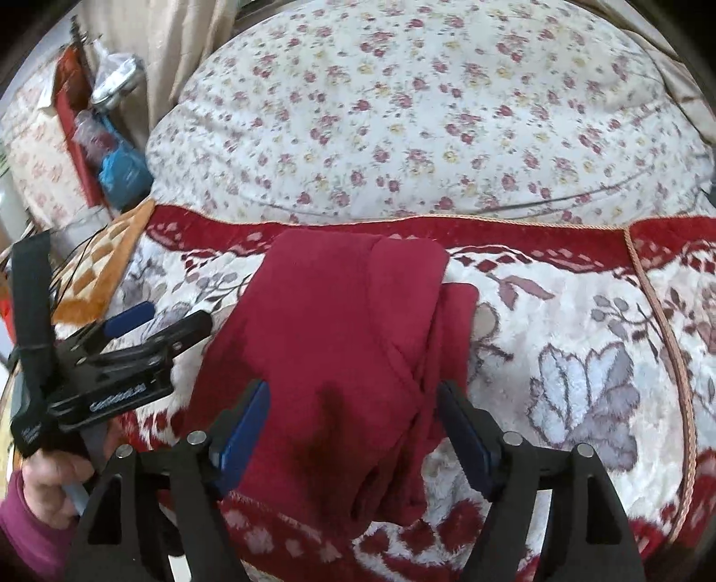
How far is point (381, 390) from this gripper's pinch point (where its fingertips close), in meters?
0.026

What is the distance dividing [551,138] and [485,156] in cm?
13.8

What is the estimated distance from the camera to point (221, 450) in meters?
0.066

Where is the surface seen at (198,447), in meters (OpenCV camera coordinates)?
(-0.047, 0.042, 0.066)

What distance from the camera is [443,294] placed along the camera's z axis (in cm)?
21.1

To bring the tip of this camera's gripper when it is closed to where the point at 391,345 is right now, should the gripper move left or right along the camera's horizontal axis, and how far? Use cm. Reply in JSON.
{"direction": "right", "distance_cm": 2.2}

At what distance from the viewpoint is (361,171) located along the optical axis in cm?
43.1

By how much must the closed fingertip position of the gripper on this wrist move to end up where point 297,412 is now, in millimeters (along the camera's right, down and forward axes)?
(-35, 26, 26)

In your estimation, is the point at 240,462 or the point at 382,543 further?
the point at 382,543

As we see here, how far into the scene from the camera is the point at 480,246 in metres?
0.349

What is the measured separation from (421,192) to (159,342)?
16.46 inches

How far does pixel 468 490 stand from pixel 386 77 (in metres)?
0.571

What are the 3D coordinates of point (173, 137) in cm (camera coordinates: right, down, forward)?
(-52.5, -49.8, 55.5)

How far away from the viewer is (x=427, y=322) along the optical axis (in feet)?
0.564

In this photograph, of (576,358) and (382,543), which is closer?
(382,543)

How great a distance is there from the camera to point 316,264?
234 mm

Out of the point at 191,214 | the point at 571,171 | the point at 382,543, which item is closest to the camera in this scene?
the point at 382,543

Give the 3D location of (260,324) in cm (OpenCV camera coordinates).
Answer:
(-7.3, 1.3, 20.7)

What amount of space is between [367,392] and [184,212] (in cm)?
62.5

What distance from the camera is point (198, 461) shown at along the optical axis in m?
0.061

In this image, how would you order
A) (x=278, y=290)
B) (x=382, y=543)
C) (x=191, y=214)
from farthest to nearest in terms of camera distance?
(x=191, y=214), (x=278, y=290), (x=382, y=543)

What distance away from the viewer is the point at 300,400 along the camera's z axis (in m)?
0.160

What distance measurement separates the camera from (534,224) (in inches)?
14.26

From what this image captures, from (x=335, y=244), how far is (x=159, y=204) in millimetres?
613

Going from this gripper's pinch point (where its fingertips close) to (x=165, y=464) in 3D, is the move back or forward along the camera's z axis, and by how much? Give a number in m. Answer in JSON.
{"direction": "back", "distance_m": 0.071}

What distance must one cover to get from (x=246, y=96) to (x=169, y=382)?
637 millimetres
